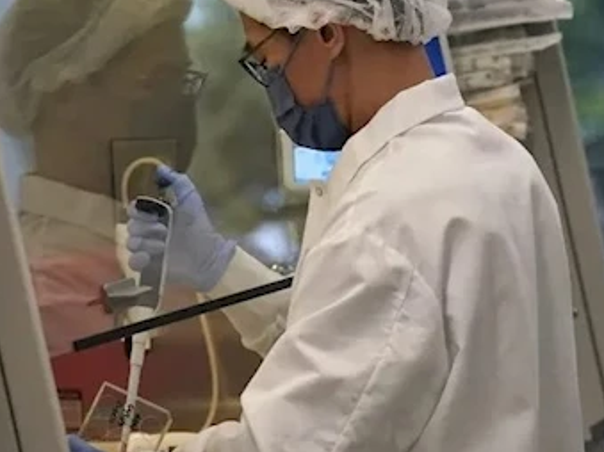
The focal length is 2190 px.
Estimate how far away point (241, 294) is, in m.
2.332
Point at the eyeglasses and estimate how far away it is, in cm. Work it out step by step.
Position in the image: (261, 64)
Edges: (246, 72), (302, 31)
Span in the image = sqrt((302 - 246)^2 + (72 - 31)^2) = 69 px
Actual span ≈ 6.9 cm
Distance from the camera = focal length * actual span / span in the image = 2190 * 6.9 / 69 = 219.0 cm
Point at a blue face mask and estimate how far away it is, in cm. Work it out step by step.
Position in the image: (305, 118)
Edges: (266, 77), (341, 148)
Span in the image = sqrt((341 - 266)^2 + (148 - 77)^2) = 103 px
Actual span ≈ 10.2 cm
Distance from the camera = focal length * actual span / span in the image = 2190 * 10.2 / 103 = 216.9 cm
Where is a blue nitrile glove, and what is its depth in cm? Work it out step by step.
Position in the image: (184, 241)
Edges: (157, 173), (214, 285)
Span in the image = sqrt((214 - 157)^2 + (285 - 173)^2) = 126 px
Actual span ≈ 13.2 cm
Distance from the camera = focal length * actual span / span in the image = 2190 * 13.2 / 126 = 229.4 cm
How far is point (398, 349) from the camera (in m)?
1.987
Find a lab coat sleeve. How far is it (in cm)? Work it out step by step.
Position in the image: (257, 310)
Edges: (237, 250), (268, 351)
Span in the image = sqrt((268 - 237)^2 + (351 - 250)^2) = 106 px
Actual span ≈ 11.4 cm
Distance from the camera = focal length * actual span / span in the image = 2190 * 11.4 / 106 = 235.5 cm
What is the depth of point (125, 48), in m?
2.282
